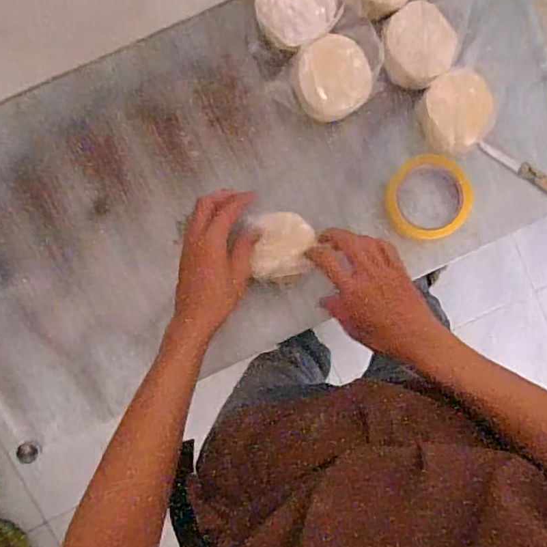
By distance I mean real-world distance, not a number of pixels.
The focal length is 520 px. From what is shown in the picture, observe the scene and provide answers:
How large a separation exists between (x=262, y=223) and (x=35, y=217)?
0.276 meters

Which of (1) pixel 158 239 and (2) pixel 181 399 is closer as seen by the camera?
(2) pixel 181 399

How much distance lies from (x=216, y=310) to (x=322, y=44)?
1.039ft

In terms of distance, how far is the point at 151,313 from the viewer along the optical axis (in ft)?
2.095

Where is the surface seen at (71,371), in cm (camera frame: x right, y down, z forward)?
(-24.1, 11.9, 63.6)

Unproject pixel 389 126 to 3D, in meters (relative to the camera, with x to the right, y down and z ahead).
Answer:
(0.139, -0.173, 0.621)

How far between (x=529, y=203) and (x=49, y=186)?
1.897 ft

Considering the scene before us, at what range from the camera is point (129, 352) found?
637 millimetres

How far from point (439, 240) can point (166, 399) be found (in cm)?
37.3

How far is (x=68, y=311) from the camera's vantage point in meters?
0.644

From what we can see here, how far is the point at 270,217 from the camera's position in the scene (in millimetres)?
581

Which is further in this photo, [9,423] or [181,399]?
[9,423]

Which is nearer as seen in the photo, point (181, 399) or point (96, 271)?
point (181, 399)

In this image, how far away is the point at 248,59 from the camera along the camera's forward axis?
62.2cm

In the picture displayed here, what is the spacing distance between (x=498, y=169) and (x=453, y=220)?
8.3cm

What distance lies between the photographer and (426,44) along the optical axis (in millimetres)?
575

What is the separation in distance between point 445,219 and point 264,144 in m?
0.238

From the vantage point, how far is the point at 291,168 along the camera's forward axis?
2.097 ft

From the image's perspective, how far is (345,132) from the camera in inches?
24.72

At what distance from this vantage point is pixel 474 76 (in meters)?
0.590

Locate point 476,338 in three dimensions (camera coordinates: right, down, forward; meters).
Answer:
(0.617, 0.198, 1.528)
